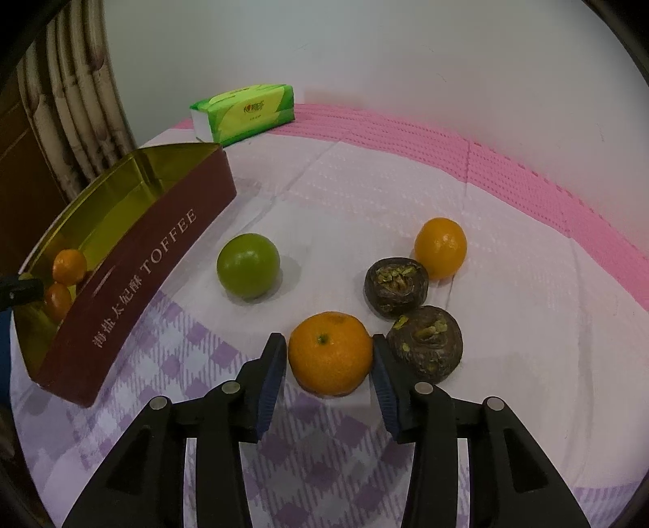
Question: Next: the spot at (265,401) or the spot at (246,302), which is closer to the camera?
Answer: the spot at (265,401)

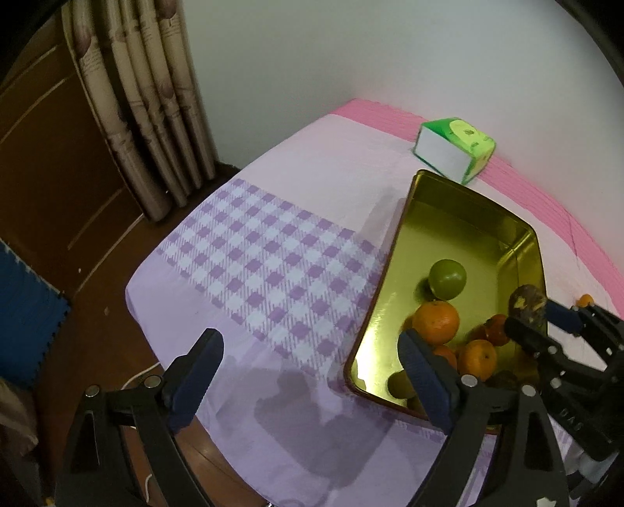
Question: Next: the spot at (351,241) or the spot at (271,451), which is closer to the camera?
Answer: the spot at (271,451)

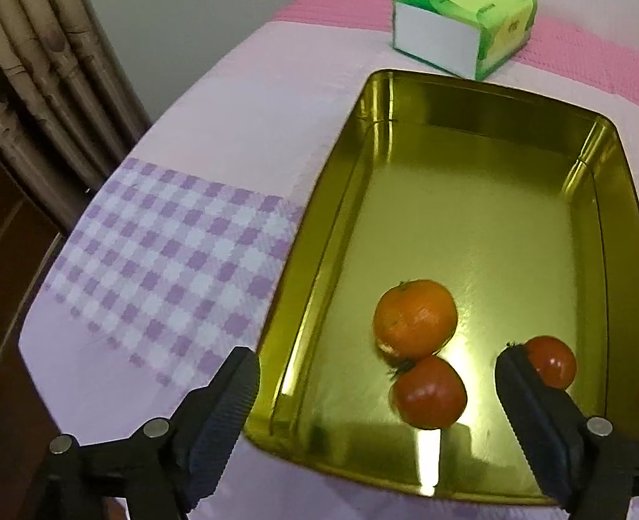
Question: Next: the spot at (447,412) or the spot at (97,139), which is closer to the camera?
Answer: the spot at (447,412)

